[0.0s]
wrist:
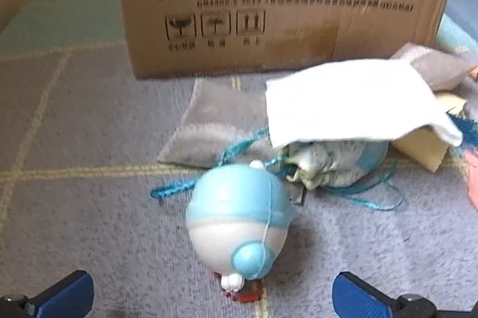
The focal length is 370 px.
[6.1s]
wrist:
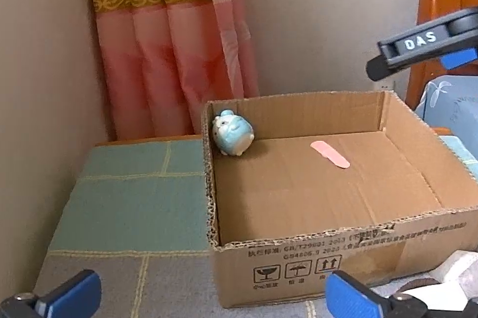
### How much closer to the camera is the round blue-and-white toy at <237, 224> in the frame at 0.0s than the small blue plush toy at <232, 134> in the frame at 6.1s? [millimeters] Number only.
279

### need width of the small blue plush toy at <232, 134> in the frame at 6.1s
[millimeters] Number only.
56

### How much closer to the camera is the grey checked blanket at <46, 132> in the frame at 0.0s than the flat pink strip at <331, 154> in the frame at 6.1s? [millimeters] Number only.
201

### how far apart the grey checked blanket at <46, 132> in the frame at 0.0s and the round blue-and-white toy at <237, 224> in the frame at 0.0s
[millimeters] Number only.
167

